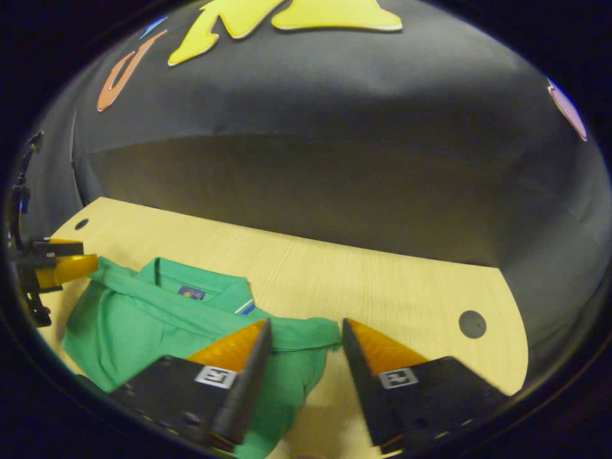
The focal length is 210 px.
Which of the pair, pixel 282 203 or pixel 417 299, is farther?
pixel 282 203

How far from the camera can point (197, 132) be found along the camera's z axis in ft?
0.689

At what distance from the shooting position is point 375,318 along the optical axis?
0.188 m

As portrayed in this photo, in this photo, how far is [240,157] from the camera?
0.228 m

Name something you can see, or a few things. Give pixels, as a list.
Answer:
- shirt (136, 318)

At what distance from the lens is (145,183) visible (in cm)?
30.1

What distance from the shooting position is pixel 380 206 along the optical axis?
0.773 ft

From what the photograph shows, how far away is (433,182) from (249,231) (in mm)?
269

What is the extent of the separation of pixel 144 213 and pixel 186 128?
25.3 cm

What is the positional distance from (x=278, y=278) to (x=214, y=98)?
0.863 ft

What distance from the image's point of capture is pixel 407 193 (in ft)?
0.696

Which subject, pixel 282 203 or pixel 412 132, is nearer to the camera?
pixel 412 132

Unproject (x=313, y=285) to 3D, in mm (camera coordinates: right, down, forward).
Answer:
(8, 74, 227)

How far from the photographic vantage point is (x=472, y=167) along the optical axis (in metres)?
0.161

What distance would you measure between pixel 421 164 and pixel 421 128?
0.046 metres

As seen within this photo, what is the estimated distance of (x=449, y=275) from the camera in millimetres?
241

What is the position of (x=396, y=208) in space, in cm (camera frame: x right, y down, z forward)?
(11.0, -3.0, 23.2)

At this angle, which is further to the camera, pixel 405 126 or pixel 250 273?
pixel 250 273
